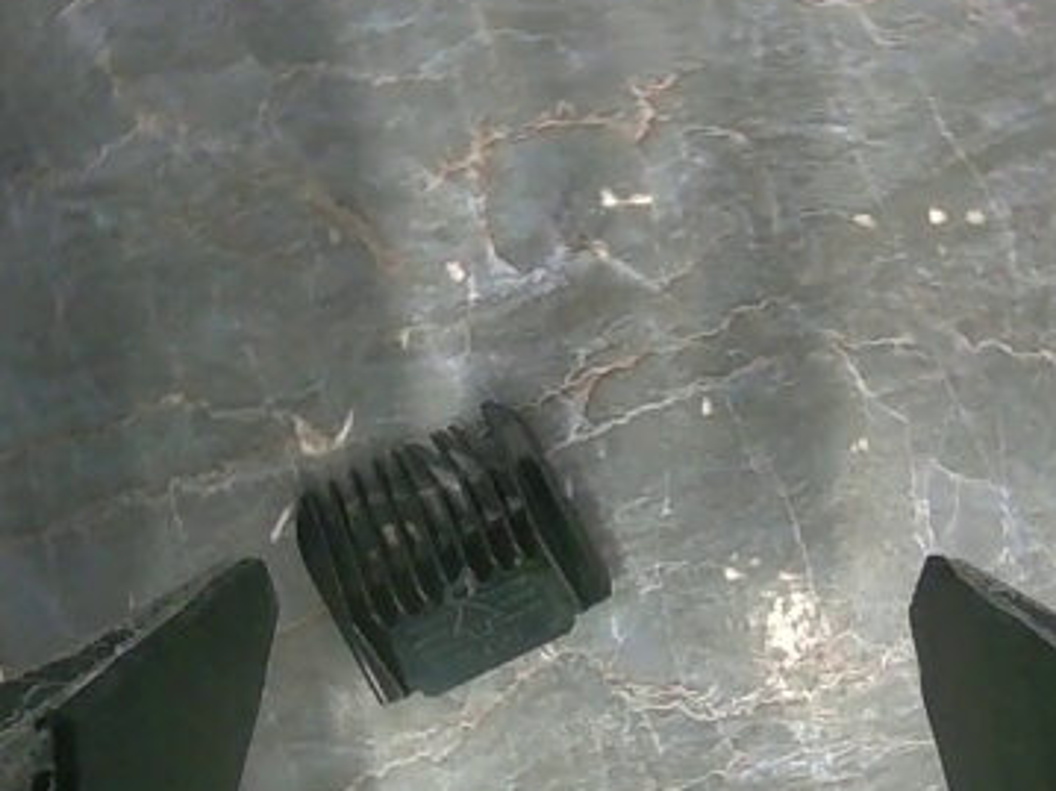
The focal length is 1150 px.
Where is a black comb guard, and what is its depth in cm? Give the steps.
Pixel: (451, 560)
Edge pixels: (330, 609), (567, 497)
Size in pixels = sqrt((567 - 330)^2 + (609 - 497)^2) = 262 px
True size ≈ 4.9 cm
Distance = focal length * true size / size in pixels = 1150 * 4.9 / 262 = 21.5 cm
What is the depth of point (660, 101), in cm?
21.0
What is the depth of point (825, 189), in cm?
21.3
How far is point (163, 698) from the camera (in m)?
0.11
